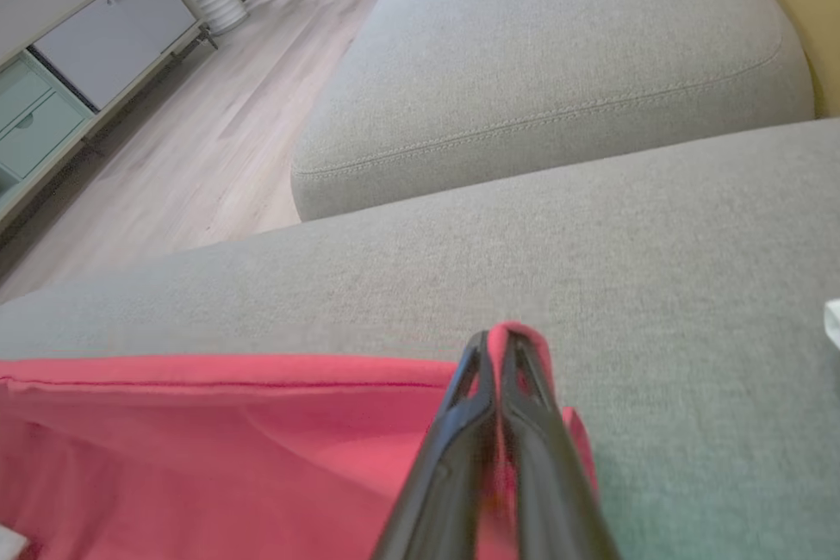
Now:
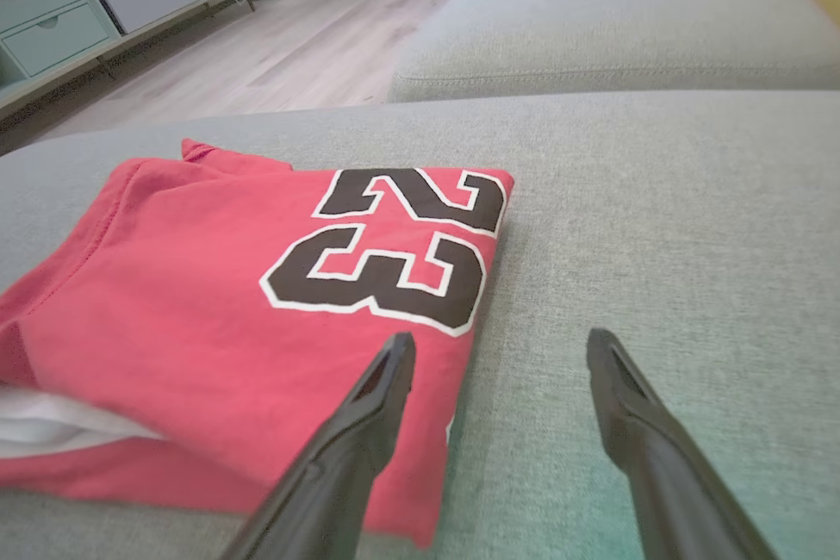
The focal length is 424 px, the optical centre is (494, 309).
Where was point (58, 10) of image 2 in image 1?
[30, 107]
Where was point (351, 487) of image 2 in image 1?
on the gripper
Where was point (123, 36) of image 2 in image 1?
[97, 114]
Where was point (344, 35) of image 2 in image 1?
[301, 59]
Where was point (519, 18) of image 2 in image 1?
[400, 76]
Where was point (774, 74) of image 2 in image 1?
[684, 95]
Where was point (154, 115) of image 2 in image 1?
[140, 190]
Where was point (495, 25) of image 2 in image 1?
[377, 91]
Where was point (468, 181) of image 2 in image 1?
moved
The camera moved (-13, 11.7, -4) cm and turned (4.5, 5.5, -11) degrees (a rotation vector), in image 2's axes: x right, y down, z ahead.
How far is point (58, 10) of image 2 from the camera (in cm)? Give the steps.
Match in image 1: (30, 107)
Lens distortion: too large to triangulate
Depth by eye ≈ 150.4 cm
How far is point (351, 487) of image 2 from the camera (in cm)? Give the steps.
Match in image 1: it moves with the camera, so can't triangulate
Depth by eye ≈ 7.0 cm
